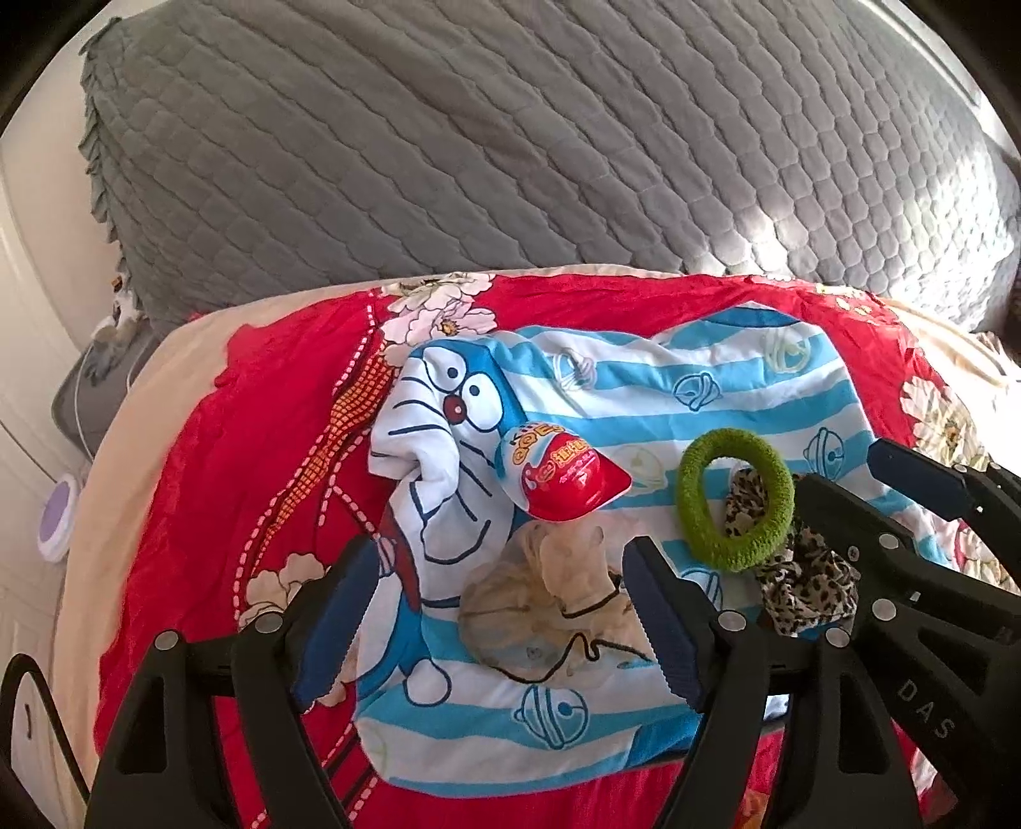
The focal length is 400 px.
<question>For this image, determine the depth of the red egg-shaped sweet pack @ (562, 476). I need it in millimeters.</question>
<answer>181 mm.</answer>
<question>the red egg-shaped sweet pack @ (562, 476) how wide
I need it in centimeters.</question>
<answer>5.8 cm.</answer>
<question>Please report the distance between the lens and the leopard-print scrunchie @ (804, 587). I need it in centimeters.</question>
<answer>14.9 cm.</answer>
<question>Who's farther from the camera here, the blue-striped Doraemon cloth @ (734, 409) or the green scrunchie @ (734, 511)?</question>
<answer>The blue-striped Doraemon cloth.</answer>
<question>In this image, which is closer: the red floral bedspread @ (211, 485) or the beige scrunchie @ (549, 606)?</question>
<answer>The beige scrunchie.</answer>
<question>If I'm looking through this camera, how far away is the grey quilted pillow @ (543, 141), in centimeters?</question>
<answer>31.2 cm.</answer>
